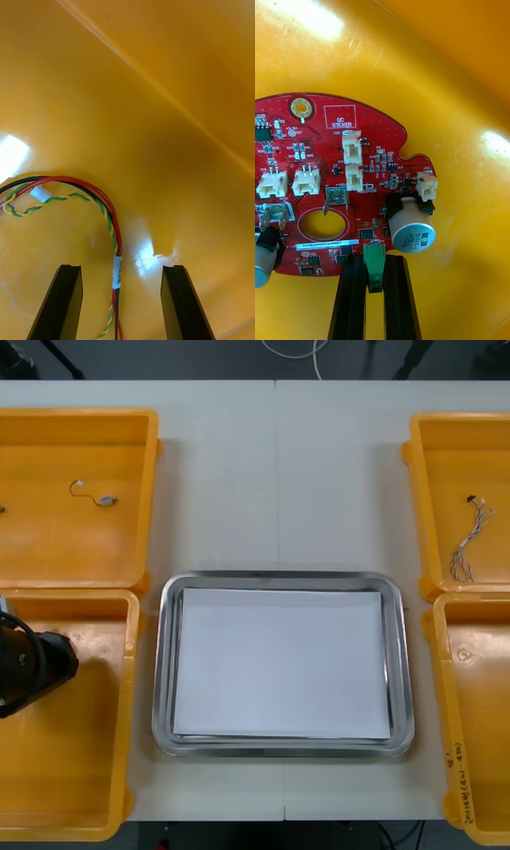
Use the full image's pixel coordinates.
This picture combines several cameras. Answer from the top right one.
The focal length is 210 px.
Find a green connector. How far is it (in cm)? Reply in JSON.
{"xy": [374, 260], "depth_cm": 9.4}
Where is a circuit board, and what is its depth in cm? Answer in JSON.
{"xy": [334, 153], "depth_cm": 7.9}
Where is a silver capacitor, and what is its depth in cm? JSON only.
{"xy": [411, 234], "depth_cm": 8.1}
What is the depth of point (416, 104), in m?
0.079
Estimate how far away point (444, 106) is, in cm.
8.0
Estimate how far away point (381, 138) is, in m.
0.079
